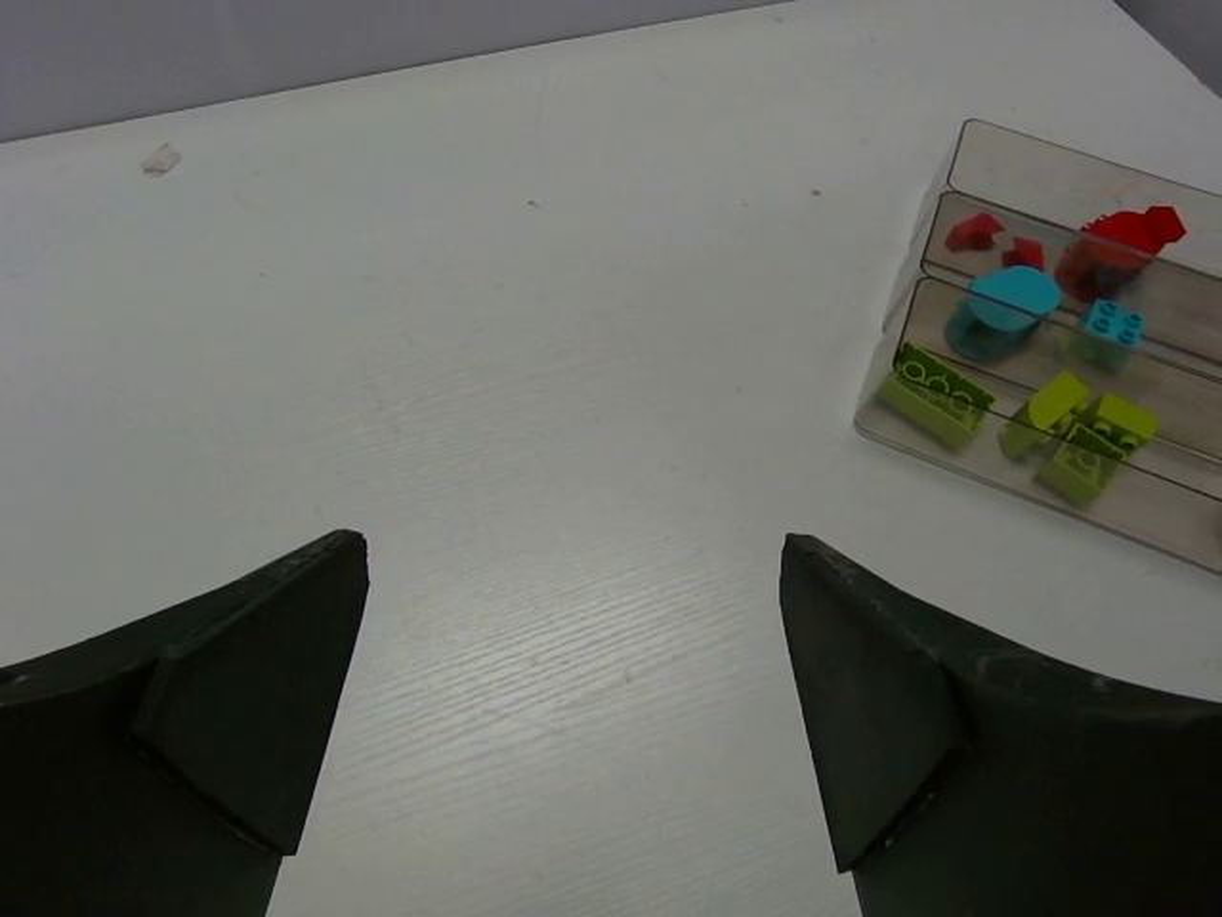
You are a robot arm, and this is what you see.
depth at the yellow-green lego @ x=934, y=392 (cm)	42
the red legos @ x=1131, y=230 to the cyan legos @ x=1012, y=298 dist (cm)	12
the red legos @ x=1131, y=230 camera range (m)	0.50
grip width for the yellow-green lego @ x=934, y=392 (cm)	6
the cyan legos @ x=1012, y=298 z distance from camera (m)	0.47
